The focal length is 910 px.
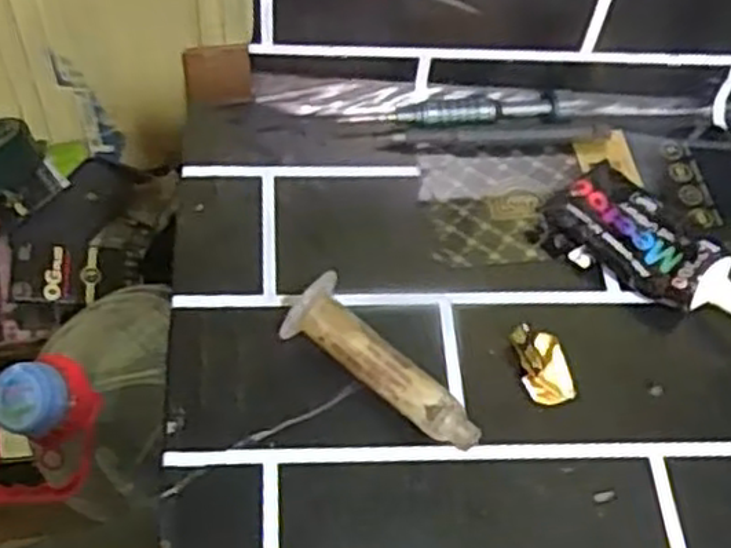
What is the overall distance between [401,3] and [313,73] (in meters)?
0.057

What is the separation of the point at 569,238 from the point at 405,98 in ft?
0.348

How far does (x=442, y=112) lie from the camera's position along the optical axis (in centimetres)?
44.0

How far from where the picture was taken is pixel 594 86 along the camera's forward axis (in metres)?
0.453

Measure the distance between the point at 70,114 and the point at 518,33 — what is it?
36.24 inches

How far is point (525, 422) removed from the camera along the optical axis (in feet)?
1.202

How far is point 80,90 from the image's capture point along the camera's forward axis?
1.182 m

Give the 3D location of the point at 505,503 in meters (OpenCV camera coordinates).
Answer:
(0.053, 0.087, 0.350)

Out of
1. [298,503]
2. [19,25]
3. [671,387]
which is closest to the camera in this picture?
[298,503]

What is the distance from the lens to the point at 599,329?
39.6 centimetres

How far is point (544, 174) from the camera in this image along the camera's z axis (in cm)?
44.0

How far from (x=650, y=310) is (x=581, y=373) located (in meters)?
0.048

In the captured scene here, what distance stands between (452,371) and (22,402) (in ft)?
1.521

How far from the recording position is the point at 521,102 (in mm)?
451

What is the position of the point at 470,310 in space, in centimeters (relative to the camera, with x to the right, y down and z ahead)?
(4.5, 1.6, 39.3)

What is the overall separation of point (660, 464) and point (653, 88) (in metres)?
0.193

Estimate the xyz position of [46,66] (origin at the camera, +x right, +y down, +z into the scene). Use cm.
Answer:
(-40.9, -26.6, 114.5)

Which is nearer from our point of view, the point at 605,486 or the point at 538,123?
the point at 605,486

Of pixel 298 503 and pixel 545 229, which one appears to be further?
pixel 545 229

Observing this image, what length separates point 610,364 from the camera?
1.273ft

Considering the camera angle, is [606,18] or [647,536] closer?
[647,536]

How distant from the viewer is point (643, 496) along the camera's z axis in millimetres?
355

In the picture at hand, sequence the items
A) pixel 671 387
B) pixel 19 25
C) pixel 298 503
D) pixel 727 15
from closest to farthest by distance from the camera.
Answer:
1. pixel 298 503
2. pixel 671 387
3. pixel 727 15
4. pixel 19 25
